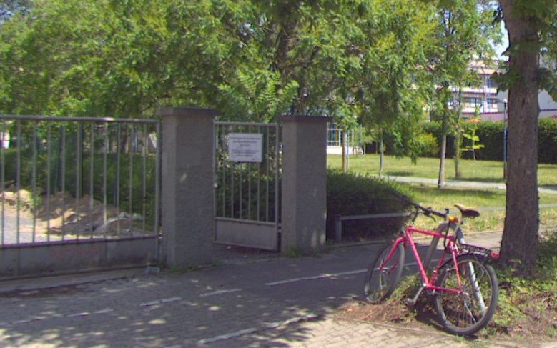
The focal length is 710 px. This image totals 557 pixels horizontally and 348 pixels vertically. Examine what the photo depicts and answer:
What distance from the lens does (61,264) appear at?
8.80 metres

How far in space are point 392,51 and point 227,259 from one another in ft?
22.8

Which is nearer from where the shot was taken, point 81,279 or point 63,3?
point 81,279

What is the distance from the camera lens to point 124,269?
926cm

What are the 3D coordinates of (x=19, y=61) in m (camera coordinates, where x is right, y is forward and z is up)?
(-8.51, 25.54, 3.67)

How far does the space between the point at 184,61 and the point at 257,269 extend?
6.01m

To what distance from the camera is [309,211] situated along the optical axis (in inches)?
394

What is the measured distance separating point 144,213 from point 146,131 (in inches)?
37.9

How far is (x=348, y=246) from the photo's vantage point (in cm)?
1030

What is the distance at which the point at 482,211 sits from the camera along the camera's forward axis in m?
5.95

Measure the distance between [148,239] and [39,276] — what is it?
1.26m

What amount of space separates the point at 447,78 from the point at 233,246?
6943 mm

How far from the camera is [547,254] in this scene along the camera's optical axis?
23.2ft

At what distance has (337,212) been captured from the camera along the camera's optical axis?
11025 mm

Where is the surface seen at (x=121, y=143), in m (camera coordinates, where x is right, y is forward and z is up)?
(-1.85, 9.03, 0.37)

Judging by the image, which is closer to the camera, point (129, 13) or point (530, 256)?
point (530, 256)

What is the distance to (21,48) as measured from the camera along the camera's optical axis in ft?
82.5

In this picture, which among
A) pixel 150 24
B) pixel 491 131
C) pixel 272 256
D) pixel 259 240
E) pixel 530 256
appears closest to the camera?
pixel 530 256

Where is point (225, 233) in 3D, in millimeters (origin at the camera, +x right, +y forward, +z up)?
(-745, 10938, -851)

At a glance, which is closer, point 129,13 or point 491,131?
point 129,13

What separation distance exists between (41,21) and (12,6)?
1019 cm

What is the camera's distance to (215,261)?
945 cm

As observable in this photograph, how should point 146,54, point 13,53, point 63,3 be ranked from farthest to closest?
1. point 13,53
2. point 63,3
3. point 146,54
